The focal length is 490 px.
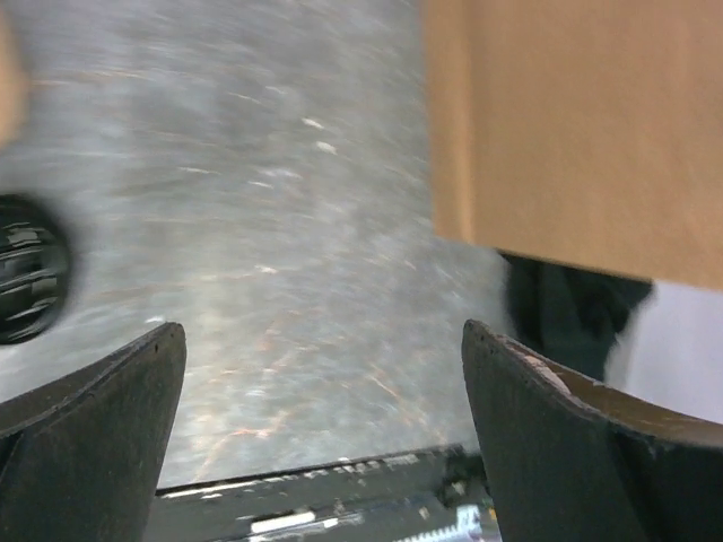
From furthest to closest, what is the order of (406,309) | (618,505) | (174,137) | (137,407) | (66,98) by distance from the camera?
(406,309) → (174,137) → (66,98) → (137,407) → (618,505)

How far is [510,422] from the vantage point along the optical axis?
11.2 centimetres

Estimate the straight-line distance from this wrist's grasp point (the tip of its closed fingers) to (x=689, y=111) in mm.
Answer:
287

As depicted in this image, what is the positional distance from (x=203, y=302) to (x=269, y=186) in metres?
0.119

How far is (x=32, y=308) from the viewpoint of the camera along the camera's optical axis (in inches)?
11.83

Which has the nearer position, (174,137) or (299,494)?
(174,137)

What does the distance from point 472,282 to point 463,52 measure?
259mm

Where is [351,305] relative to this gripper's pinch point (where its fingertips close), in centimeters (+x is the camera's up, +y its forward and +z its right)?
(-1.7, 36.0, 0.2)

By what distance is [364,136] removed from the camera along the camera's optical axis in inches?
19.00

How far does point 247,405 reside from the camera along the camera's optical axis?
18.39 inches

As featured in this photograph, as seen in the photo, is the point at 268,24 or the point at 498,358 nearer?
the point at 498,358

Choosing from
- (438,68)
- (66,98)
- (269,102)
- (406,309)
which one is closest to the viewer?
(66,98)

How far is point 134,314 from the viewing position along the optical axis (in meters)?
0.398

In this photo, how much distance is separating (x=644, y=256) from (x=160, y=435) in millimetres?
335

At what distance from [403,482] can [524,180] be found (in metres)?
0.382

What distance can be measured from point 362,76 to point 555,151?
0.638ft

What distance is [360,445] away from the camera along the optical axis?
1.799 feet

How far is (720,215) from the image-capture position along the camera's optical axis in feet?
0.994

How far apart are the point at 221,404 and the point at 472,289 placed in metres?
0.317

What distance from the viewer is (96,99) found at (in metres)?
0.357

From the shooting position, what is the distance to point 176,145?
1.289 feet

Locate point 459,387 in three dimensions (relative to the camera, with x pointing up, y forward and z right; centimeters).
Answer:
(-14.5, 61.2, 11.9)

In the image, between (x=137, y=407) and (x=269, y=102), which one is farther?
(x=269, y=102)

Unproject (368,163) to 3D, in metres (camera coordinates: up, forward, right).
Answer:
(0.108, 0.491, 0.006)

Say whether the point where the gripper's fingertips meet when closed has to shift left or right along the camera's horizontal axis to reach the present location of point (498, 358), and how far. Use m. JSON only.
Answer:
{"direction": "right", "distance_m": 0.045}

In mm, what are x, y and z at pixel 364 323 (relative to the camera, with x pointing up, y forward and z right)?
(-56, 521, 2)

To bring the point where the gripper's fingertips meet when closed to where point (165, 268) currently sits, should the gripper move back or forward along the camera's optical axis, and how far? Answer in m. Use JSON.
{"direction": "forward", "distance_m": 0.256}
